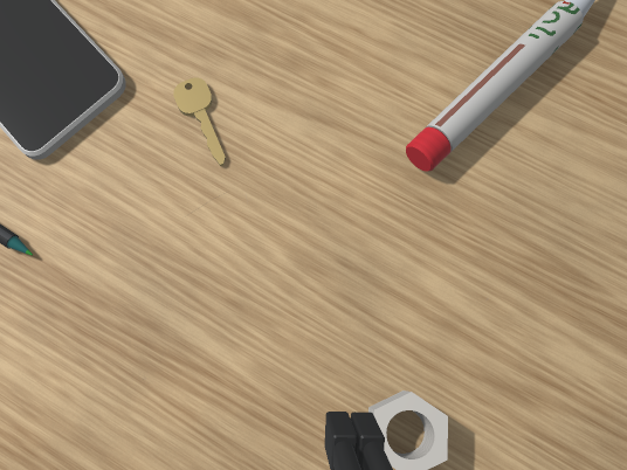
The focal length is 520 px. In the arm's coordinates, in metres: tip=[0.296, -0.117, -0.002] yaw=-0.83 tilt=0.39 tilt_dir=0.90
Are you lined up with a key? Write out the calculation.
Key: pixel (198, 108)
Going straight down, the gripper lands at: (324, 408)
Error right in the picture: about -0.066 m
Error up in the picture: about 0.154 m
Picture right, in the arm's axes = (cos(yaw), sin(yaw)) = (cos(-0.83), sin(-0.83)) = (0.675, -0.738)
Picture up, in the arm's axes = (-sin(yaw), cos(yaw)) = (0.738, 0.675)
Move = error right * picture right + error up * picture up = -0.066 * (0.675, -0.738) + 0.154 * (0.738, 0.675) = (0.069, 0.153) m
New position = tip + move = (0.296, -0.117) + (0.069, 0.153) = (0.365, 0.036) m
Distance to move = sqrt(0.069^2 + 0.153^2) = 0.168 m
Lined up (within 0.02 m)? 0.168 >= 0.02, so no
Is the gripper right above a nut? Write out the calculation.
Nut: pixel (432, 437)
Going straight down, the gripper lands at: (324, 408)
Error right in the picture: about 0.046 m
Error up in the picture: about -0.011 m
Picture right, in the arm's axes = (cos(yaw), sin(yaw)) = (cos(-0.83), sin(-0.83)) = (0.675, -0.738)
Picture up, in the arm's axes = (-sin(yaw), cos(yaw)) = (0.738, 0.675)
Move = error right * picture right + error up * picture up = 0.046 * (0.675, -0.738) + (-0.011) * (0.738, 0.675) = (0.023, -0.041) m
New position = tip + move = (0.296, -0.117) + (0.023, -0.041) = (0.319, -0.158) m
Distance to move = sqrt(0.023^2 + (-0.041)^2) = 0.047 m
Lined up (within 0.02 m)? 0.047 >= 0.02, so no
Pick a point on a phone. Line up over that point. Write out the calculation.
Phone: pixel (21, 64)
Going straight down, the gripper lands at: (324, 408)
Error right in the picture: about -0.164 m
Error up in the picture: about 0.178 m
Picture right, in the arm's axes = (cos(yaw), sin(yaw)) = (cos(-0.83), sin(-0.83)) = (0.675, -0.738)
Picture up, in the arm's axes = (-sin(yaw), cos(yaw)) = (0.738, 0.675)
Move = error right * picture right + error up * picture up = -0.164 * (0.675, -0.738) + 0.178 * (0.738, 0.675) = (0.021, 0.241) m
New position = tip + move = (0.296, -0.117) + (0.021, 0.241) = (0.317, 0.124) m
Distance to move = sqrt(0.021^2 + 0.241^2) = 0.242 m
Lined up to begin with (within 0.02 m)? 0.242 >= 0.02, so no
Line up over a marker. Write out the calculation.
Marker: pixel (496, 83)
Going straight down, the gripper lands at: (324, 408)
Error right in the picture: about 0.083 m
Error up in the picture: about 0.157 m
Picture right, in the arm's axes = (cos(yaw), sin(yaw)) = (cos(-0.83), sin(-0.83)) = (0.675, -0.738)
Picture up, in the arm's axes = (-sin(yaw), cos(yaw)) = (0.738, 0.675)
Move = error right * picture right + error up * picture up = 0.083 * (0.675, -0.738) + 0.157 * (0.738, 0.675) = (0.172, 0.045) m
New position = tip + move = (0.296, -0.117) + (0.172, 0.045) = (0.468, -0.072) m
Distance to move = sqrt(0.172^2 + 0.045^2) = 0.178 m
Lined up to begin with (within 0.02 m)? 0.178 >= 0.02, so no
